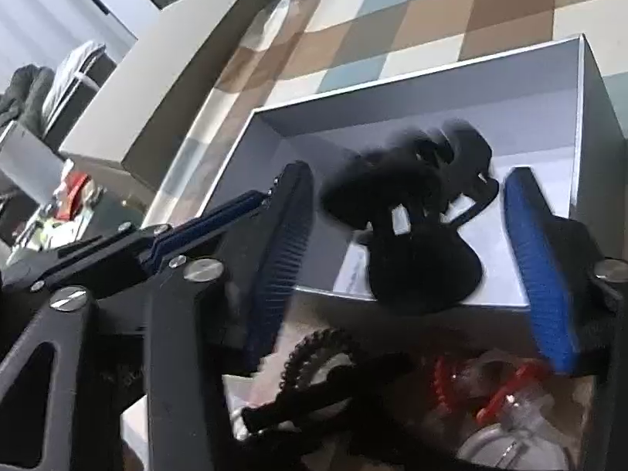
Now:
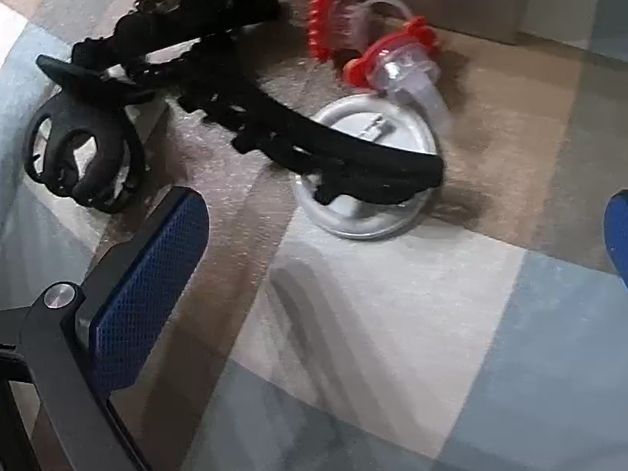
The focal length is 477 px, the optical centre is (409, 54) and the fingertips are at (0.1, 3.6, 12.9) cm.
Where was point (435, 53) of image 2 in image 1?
[547, 384]
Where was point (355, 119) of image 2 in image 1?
[493, 445]
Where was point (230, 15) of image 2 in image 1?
[373, 377]
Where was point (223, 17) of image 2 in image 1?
[367, 382]
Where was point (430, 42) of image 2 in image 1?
[541, 376]
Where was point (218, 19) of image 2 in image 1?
[363, 384]
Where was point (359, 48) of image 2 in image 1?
[483, 397]
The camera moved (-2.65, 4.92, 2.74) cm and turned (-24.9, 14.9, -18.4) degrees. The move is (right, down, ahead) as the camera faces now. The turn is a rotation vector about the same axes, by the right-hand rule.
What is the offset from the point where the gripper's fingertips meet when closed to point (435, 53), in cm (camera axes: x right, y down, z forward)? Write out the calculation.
In image 1: (547, 384)
Lens distortion: too large to triangulate
Estimated depth ~ 14.8 cm
Right of the camera = (x - centre x) * depth / focal length = (435 - 409) * 14.8 / 477 = 0.8 cm
Down from the camera = (y - centre y) * depth / focal length = (53 - 54) * 14.8 / 477 = 0.0 cm
From the fingertips = (right, down, depth) - fingertips = (0.8, 0.0, 14.8) - (0.1, 3.6, 12.9) = (0.7, -3.6, 1.9) cm
Is that point where the fingertips would close? no
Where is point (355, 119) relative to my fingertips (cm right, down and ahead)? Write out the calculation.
In image 1: (493, 445)
Lens distortion: noticeable, but triangulation still works here
Corrected for the turn = (493, 445) rotated by (24.9, -14.9, 18.4) degrees = (290, 169)
Shift in x = 290 - 355 = -65 px
Pixels from centre = 290 - 409 = -119 px
Depth = (focal length * move right - pixels from centre * move ahead) / shift = (477 * (-2.65) - (-119) * 2.74) / (-65) = (-1264.05 - (-326.06)) / (-65) = -937.99 / (-65) = 14.4 cm
Right of the camera = (x - centre x) * depth / focal length = (355 - 409) * 14.4 / 477 = -1.6 cm
Down from the camera = (y - centre y) * depth / focal length = (119 - 54) * 14.4 / 477 = 2.0 cm
From the fingertips = (right, down, depth) - fingertips = (-1.6, 2.0, 14.4) - (0.1, 3.6, 12.9) = (-1.7, -1.6, 1.5) cm
Is that point where the fingertips would close? no
